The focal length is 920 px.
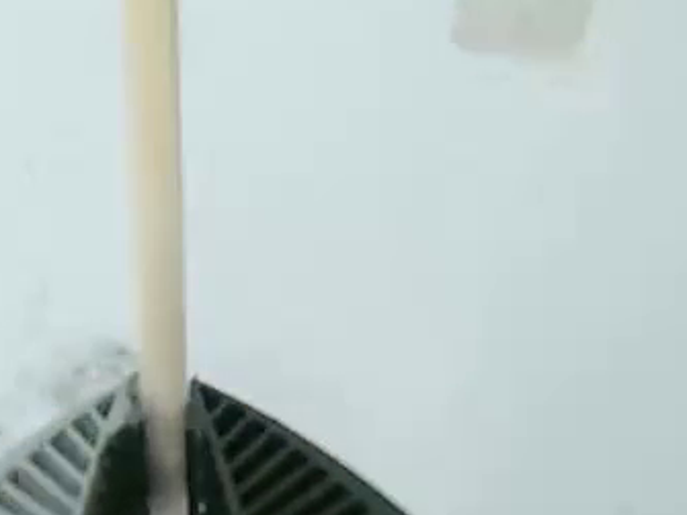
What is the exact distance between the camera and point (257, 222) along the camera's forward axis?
37.5 centimetres

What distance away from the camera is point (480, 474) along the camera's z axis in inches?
18.66

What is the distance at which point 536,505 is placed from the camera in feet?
1.616

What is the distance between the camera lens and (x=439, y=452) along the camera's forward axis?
46.0cm

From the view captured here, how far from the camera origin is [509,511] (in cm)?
49.0
